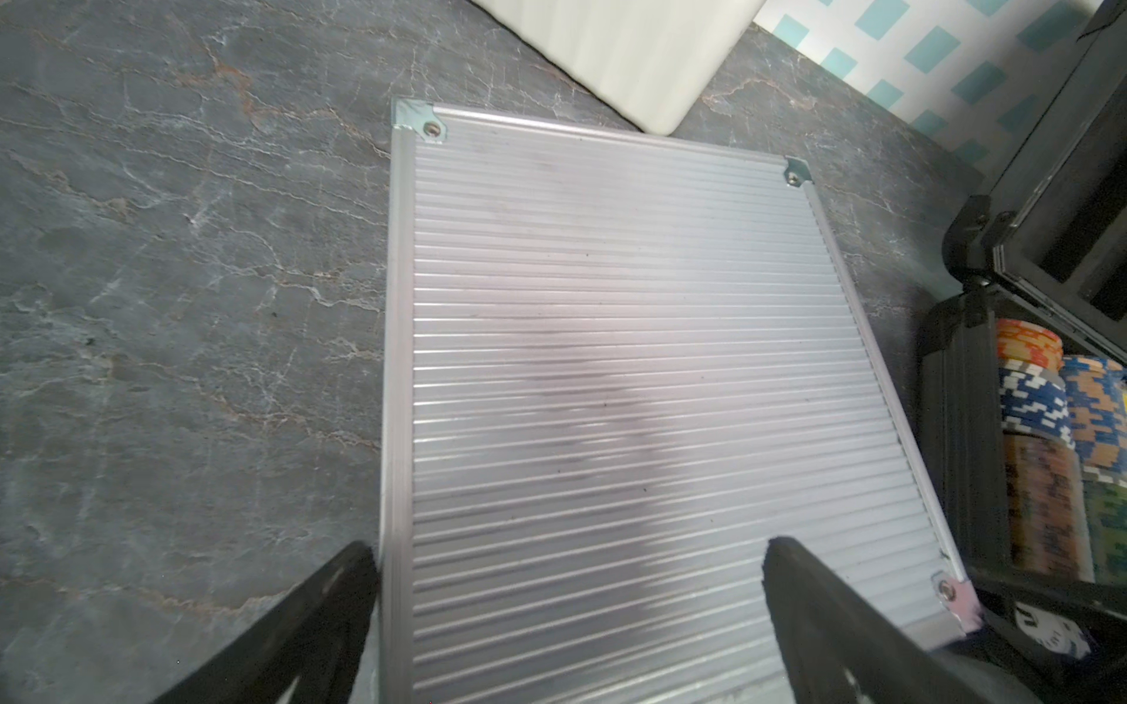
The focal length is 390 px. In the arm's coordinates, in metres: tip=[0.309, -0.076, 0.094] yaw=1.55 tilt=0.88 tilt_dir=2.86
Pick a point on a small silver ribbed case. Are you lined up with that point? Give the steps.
Small silver ribbed case: pixel (608, 365)
Spot straight below the gripper: (509, 538)
Gap right in the image: about 0.025 m
Gap up in the image: about 0.059 m
Image right, in the arm's axes = (cos(yaw), sin(yaw)) = (cos(1.55), sin(1.55)) = (0.021, 1.000)
Image up, in the arm's axes = (-sin(yaw), cos(yaw)) = (-1.000, 0.021)
Move = gap right * image right + gap up * image up = 0.025 * (0.021, 1.000) + 0.059 * (-1.000, 0.021) = (-0.058, 0.026) m
Target = tip + move = (0.309, -0.076) + (-0.058, 0.026) = (0.251, -0.050) m
Distance to move = sqrt((-0.058)^2 + 0.026^2) = 0.064 m
Lined up (within 0.02 m)? 0.064 >= 0.02, so no
